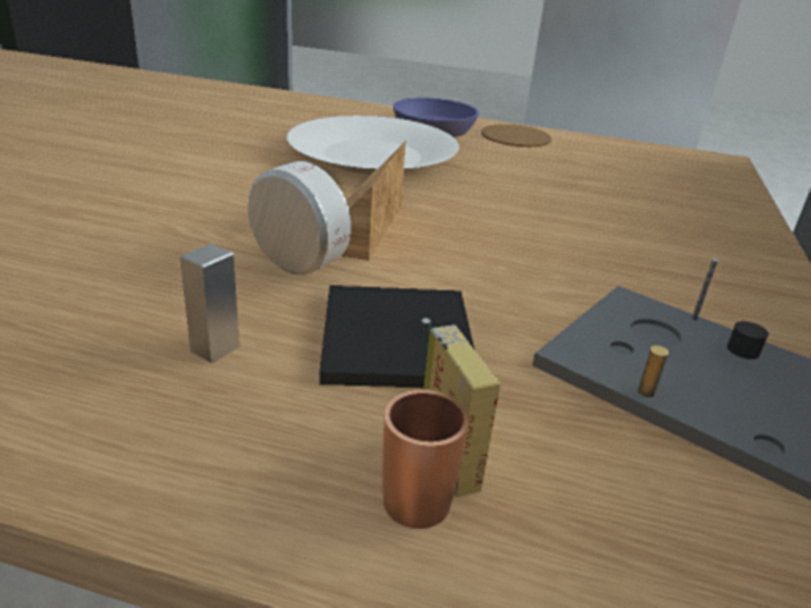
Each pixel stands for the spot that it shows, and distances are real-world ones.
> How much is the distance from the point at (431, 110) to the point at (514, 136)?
13.7 cm.
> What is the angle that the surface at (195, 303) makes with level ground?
90 deg.
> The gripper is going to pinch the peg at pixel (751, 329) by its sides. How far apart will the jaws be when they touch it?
2.2 cm.
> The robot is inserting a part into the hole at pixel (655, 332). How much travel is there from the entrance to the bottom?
0.4 cm.
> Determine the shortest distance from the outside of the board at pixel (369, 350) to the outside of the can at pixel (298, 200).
1.9 cm.
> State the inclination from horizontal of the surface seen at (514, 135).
1 deg.
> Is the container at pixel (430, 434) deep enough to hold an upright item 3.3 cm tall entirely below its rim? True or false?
True.
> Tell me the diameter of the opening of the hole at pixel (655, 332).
3.6 cm.
